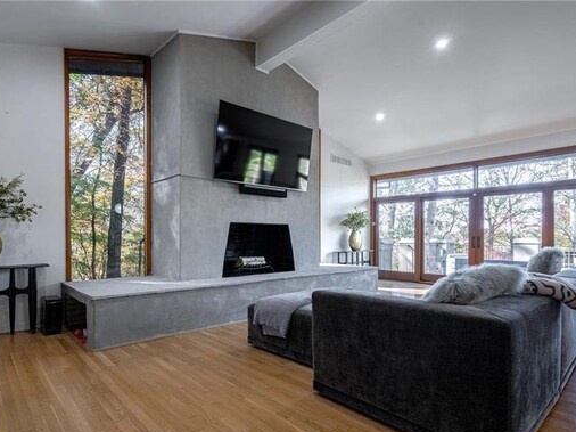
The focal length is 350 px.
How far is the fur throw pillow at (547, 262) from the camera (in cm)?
328.0
